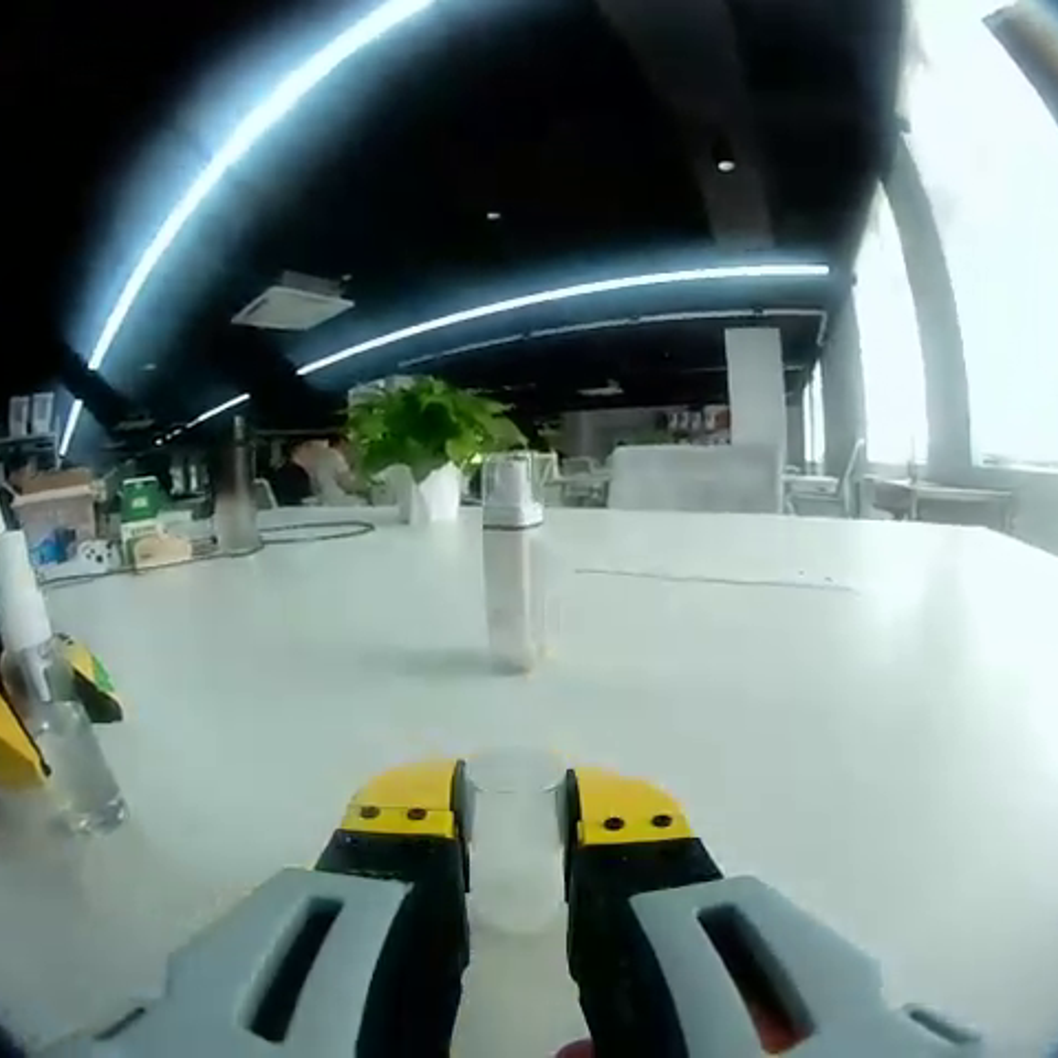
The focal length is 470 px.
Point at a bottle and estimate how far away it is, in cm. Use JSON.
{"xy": [512, 578], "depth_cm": 24.9}
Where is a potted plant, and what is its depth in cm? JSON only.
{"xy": [435, 430], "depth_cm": 87.5}
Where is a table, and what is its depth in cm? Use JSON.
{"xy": [867, 706], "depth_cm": 17.4}
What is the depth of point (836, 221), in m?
2.321
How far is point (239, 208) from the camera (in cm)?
198.8
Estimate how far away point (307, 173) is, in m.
1.877
